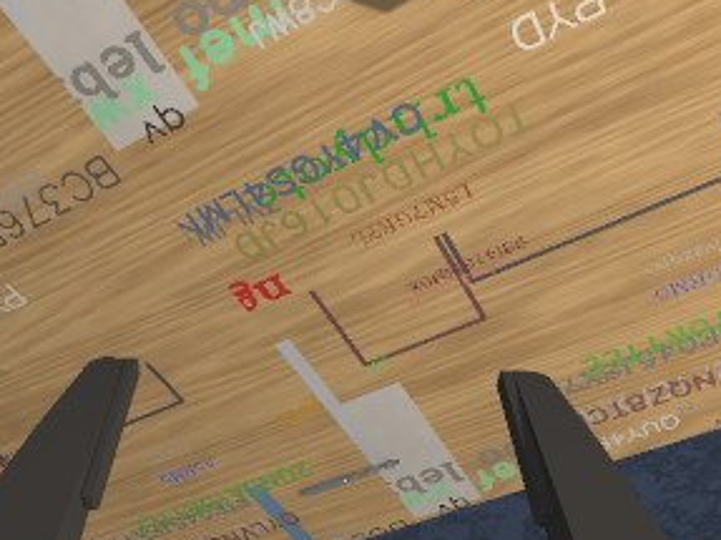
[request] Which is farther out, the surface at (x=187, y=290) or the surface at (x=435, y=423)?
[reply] the surface at (x=435, y=423)
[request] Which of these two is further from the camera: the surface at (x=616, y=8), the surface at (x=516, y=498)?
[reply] the surface at (x=516, y=498)
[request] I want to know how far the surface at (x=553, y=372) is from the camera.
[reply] approximately 419 millimeters
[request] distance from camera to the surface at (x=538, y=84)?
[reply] approximately 304 millimeters
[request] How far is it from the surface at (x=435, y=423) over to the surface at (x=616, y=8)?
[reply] approximately 267 millimeters
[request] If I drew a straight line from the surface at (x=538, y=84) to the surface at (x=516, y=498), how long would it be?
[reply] approximately 1369 millimeters
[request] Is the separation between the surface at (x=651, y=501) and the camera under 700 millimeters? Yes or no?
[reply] no
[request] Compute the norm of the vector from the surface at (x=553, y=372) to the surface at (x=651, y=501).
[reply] approximately 1296 millimeters
